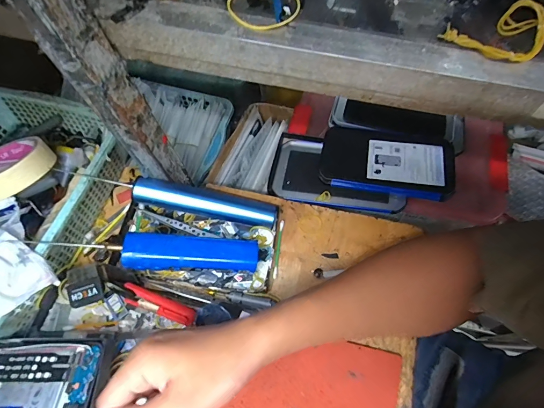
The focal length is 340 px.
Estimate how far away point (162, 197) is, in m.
0.371
